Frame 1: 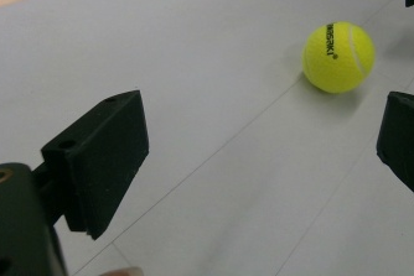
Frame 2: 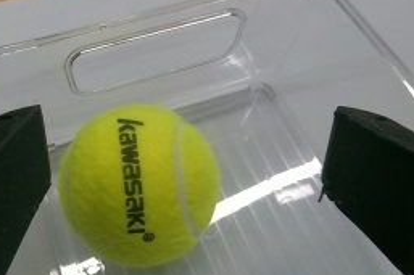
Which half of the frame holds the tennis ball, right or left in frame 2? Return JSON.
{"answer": "left"}
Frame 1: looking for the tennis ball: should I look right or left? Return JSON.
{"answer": "right"}
